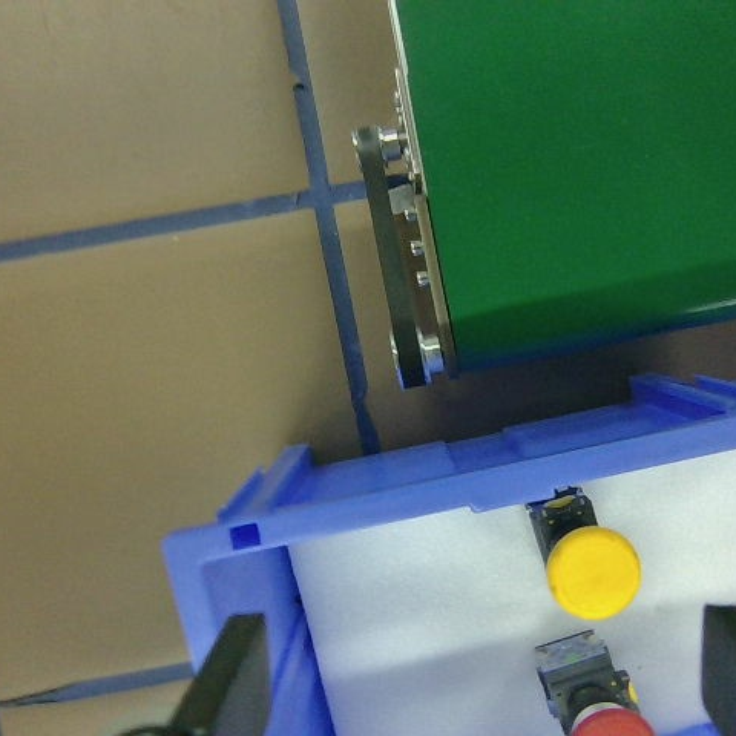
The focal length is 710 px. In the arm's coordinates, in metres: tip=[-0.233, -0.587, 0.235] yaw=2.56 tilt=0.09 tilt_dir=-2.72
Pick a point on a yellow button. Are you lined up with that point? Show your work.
Yellow button: pixel (594, 566)
Spot straight below the gripper: (431, 461)
Error right in the image: about 0.070 m
Error up in the image: about -0.040 m
Image right, in the arm's axes = (cos(yaw), sin(yaw)) = (cos(2.56), sin(2.56)) = (-0.836, 0.549)
Image up, in the arm's axes = (-sin(yaw), cos(yaw)) = (-0.549, -0.836)
Move = error right * image right + error up * image up = 0.070 * (-0.836, 0.549) + (-0.040) * (-0.549, -0.836) = (-0.037, 0.072) m
New position = tip + move = (-0.233, -0.587) + (-0.037, 0.072) = (-0.270, -0.515) m
Distance to move = sqrt((-0.037)^2 + 0.072^2) = 0.081 m
Lined up (within 0.02 m)? 0.081 >= 0.02, so no
